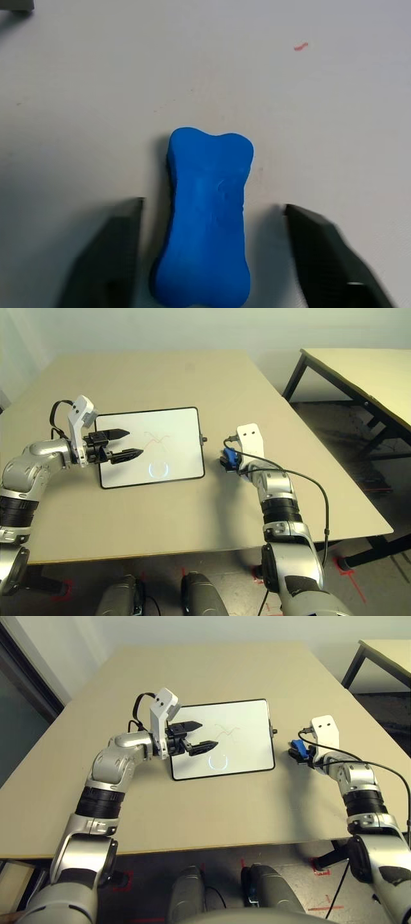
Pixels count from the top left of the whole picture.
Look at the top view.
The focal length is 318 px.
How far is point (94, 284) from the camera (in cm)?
7.7
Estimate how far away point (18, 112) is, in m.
0.140
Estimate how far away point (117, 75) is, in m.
0.149
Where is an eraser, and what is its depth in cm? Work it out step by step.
Pixel: (206, 222)
Opposite edges: (198, 305), (209, 134)
Span in pixels = sqrt((209 - 198)**2 + (305 - 134)**2) = 171 px
Actual span ~ 7.0 cm
Distance from the camera = focal length * actual span / span in pixels = 318 * 7.0 / 171 = 13.0 cm
